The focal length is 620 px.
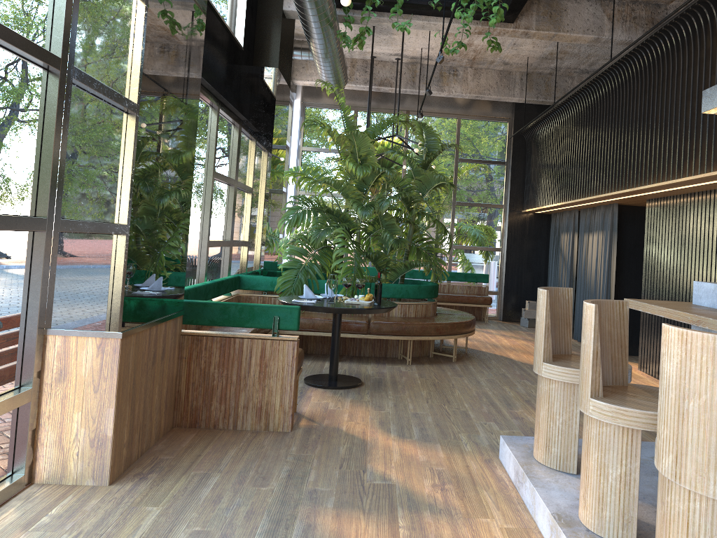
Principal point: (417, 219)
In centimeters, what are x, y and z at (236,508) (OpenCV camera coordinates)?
(-87, 140, 300)

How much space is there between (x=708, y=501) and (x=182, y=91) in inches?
139

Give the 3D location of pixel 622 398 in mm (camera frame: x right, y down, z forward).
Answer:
(888, 779, 2698)

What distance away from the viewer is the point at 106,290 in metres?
3.20

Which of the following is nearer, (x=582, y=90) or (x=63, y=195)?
(x=63, y=195)

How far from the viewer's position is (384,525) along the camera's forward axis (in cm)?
293

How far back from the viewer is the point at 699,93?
5.38 metres

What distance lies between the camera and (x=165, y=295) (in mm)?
3845

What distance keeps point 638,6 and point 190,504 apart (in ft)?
23.5

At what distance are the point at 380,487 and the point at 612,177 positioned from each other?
5.01m

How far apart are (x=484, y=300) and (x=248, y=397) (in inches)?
281

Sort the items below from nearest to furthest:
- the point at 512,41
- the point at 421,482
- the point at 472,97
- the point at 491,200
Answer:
the point at 421,482, the point at 512,41, the point at 472,97, the point at 491,200

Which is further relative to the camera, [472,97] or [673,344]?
[472,97]

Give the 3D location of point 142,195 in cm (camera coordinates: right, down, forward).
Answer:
(-149, -13, 336)

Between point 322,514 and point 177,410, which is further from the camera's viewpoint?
point 177,410

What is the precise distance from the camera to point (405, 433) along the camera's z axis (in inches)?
171

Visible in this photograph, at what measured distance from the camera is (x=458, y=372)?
6.57m

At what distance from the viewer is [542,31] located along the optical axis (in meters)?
7.52

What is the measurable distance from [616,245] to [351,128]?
3809 mm

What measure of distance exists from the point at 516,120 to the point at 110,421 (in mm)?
9482

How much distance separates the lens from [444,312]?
7990mm

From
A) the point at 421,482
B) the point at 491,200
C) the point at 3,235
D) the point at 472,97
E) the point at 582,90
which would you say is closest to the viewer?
the point at 3,235

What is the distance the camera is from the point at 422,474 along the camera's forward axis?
141 inches
